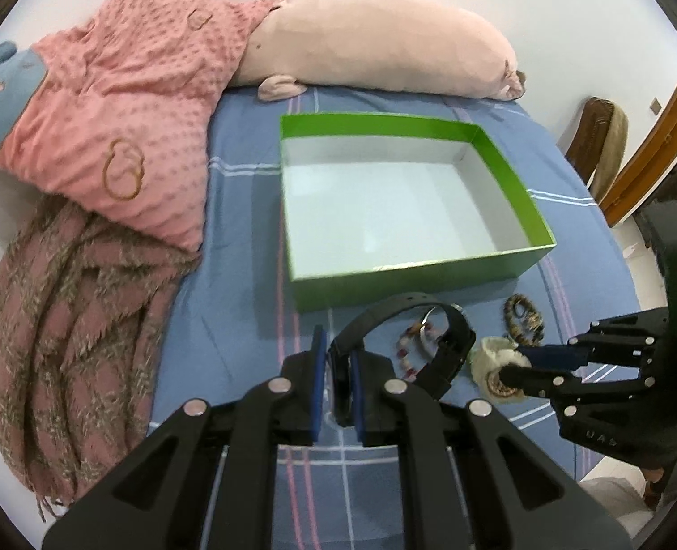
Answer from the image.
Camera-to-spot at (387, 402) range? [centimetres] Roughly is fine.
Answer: 7 centimetres
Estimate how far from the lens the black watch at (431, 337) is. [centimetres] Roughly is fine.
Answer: 25 centimetres
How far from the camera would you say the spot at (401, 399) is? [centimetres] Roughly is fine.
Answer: 7 centimetres
